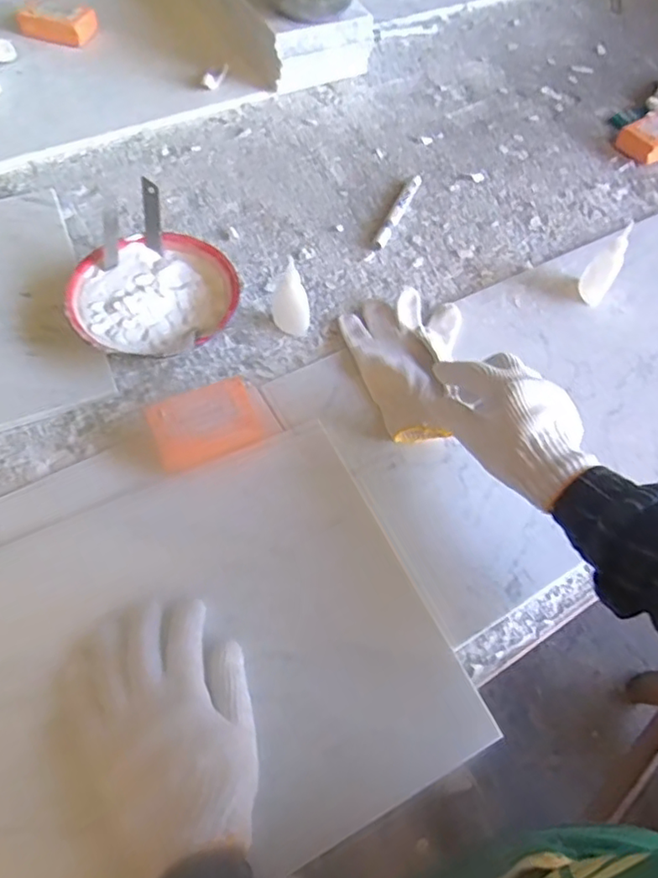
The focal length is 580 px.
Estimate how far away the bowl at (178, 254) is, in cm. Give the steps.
Opposite edges: (65, 294), (241, 294)
Physical size across the line of sight ≈ 18.3 cm
Size in the image = 241 - 65 = 176 px
Depth = focal length · physical size / size in the image = 580 · 18.3 / 176 = 60.3 cm
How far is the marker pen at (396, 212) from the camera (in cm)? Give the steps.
Opposite edges: (417, 175), (376, 250)
Physical size across the line of sight ≈ 10.8 cm
Size in the image = √((417 - 376)² + (250 - 175)²) = 85 px
Depth = focal length · physical size / size in the image = 580 · 10.8 / 85 = 73.7 cm
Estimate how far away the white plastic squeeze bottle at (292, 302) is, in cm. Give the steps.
Opposite edges: (289, 258), (302, 337)
Physical size across the line of sight ≈ 8.3 cm
Size in the image = √((302 - 289)² + (337 - 258)²) = 80 px
Depth = focal length · physical size / size in the image = 580 · 8.3 / 80 = 60.2 cm
